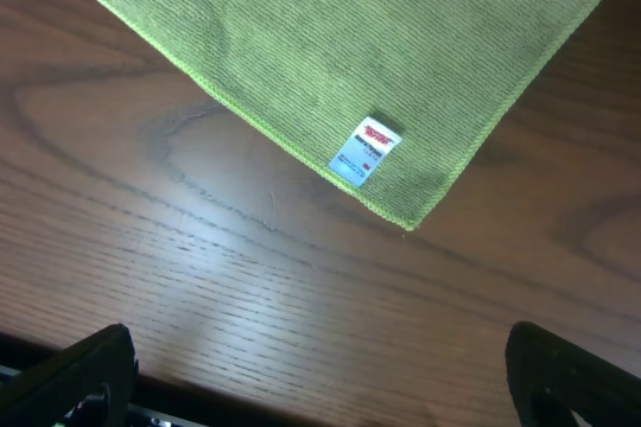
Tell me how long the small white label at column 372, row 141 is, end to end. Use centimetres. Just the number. 3.4
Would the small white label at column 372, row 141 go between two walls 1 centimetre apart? No.
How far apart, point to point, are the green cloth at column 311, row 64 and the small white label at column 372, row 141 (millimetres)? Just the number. 51
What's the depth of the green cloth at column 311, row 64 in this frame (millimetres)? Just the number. 199
